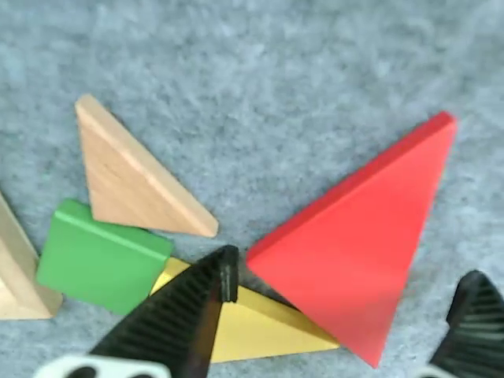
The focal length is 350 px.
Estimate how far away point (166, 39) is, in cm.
8.1
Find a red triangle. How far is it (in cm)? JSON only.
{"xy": [339, 260], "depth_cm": 10.4}
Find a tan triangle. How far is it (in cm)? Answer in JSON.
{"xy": [134, 192], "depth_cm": 9.4}
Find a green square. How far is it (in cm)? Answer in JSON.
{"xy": [107, 265], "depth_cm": 11.1}
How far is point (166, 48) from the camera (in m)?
0.082
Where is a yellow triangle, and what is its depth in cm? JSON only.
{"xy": [260, 327], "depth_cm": 12.3}
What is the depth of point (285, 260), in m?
0.105
